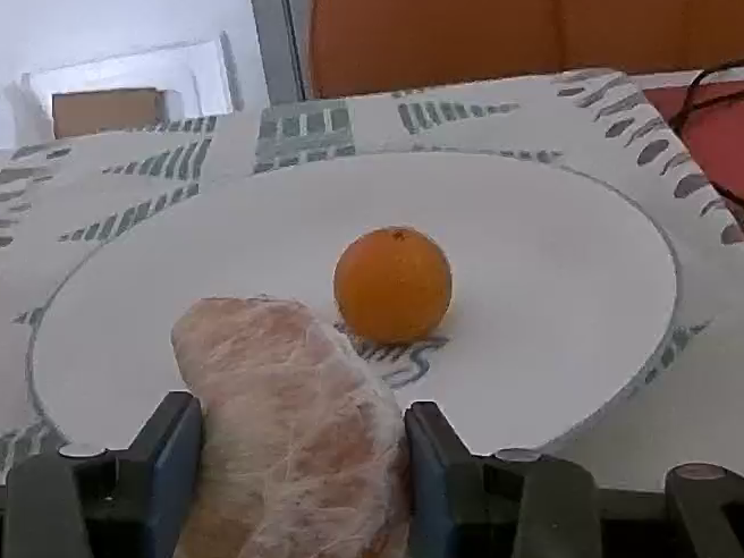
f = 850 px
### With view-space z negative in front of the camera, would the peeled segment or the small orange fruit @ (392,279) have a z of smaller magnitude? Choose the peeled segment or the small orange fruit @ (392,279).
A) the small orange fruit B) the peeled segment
B

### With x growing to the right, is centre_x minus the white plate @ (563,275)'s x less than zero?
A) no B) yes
B

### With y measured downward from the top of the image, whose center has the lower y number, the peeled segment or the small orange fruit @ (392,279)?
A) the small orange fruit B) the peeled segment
A

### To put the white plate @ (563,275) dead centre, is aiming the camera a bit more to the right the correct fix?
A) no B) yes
B

